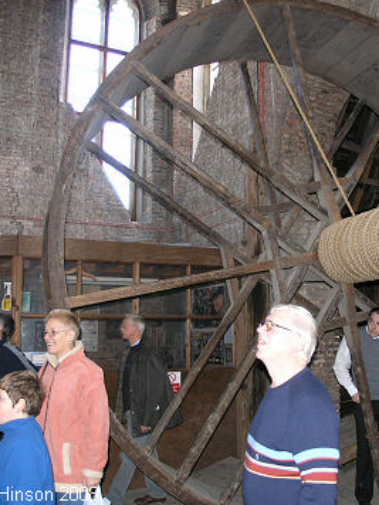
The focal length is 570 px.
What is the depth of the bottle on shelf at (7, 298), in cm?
589.1
